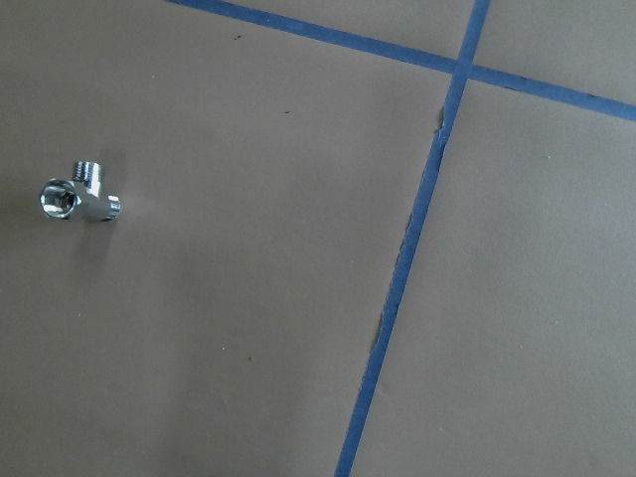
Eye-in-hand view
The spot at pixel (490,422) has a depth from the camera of 32 centimeters.
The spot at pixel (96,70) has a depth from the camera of 34 centimeters.
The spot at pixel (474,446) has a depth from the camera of 32 centimeters.
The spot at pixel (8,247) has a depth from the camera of 34 centimeters.
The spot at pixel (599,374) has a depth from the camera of 31 centimeters.
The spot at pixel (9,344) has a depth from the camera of 34 centimeters.
